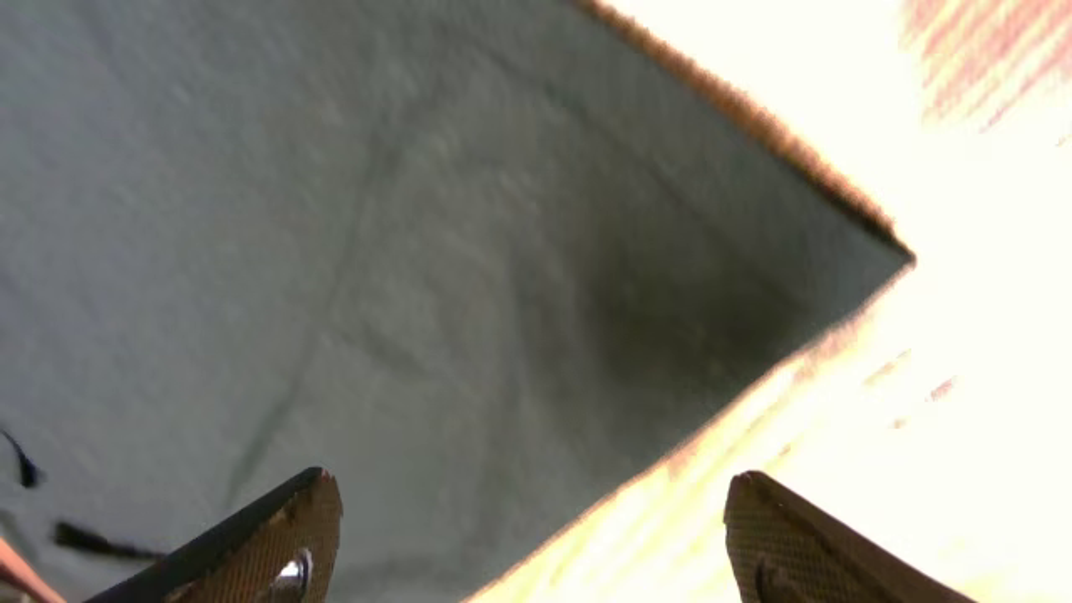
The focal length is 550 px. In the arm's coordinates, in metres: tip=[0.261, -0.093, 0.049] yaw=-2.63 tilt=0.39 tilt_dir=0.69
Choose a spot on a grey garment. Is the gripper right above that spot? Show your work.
Grey garment: at (411, 257)
Spot straight below the gripper: (615, 335)
Gap right in the image ~ -0.062 m
Gap up in the image ~ 0.012 m
Image right, in the arm's axes = (cos(yaw), sin(yaw)) = (cos(-2.63), sin(-2.63)) = (-0.872, -0.490)
Image up, in the arm's axes = (-sin(yaw), cos(yaw)) = (0.490, -0.872)
Move = gap right * image right + gap up * image up = -0.062 * (-0.872, -0.490) + 0.012 * (0.490, -0.872) = (0.060, 0.020) m
Goal = tip + move = (0.261, -0.093) + (0.060, 0.020) = (0.321, -0.073) m
Length of the move = sqrt(0.060**2 + 0.020**2) = 0.063 m
Lined up (within 0.02 m)? 0.063 >= 0.02, so no
